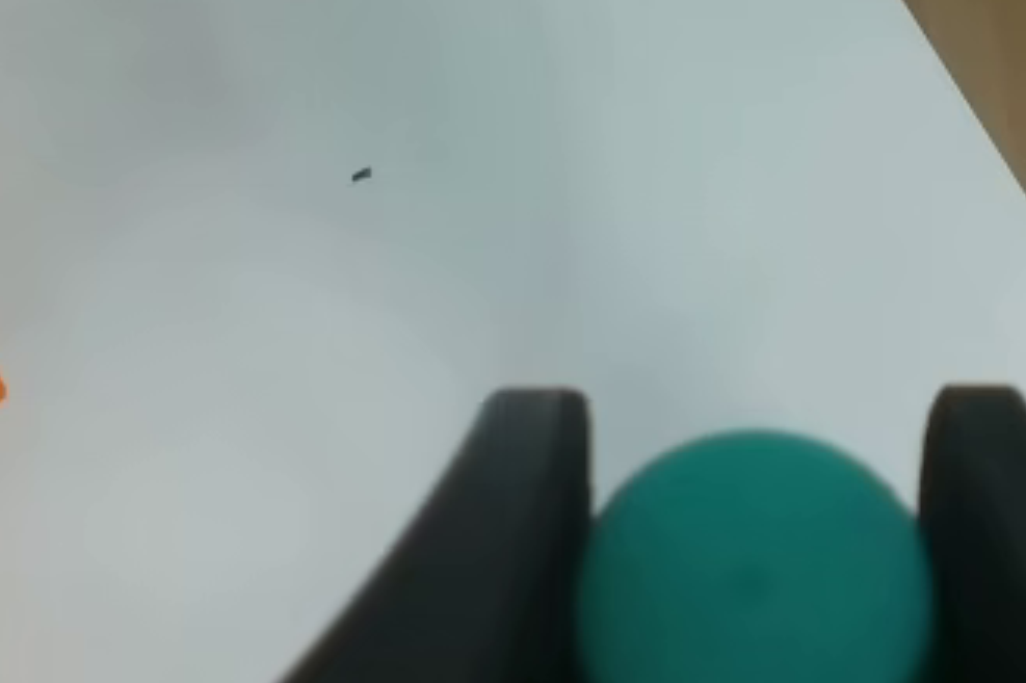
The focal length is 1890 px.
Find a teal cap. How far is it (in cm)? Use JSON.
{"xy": [756, 609], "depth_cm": 10.8}
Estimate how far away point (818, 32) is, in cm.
65.9
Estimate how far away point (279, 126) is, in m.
0.448
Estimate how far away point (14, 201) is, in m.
0.385
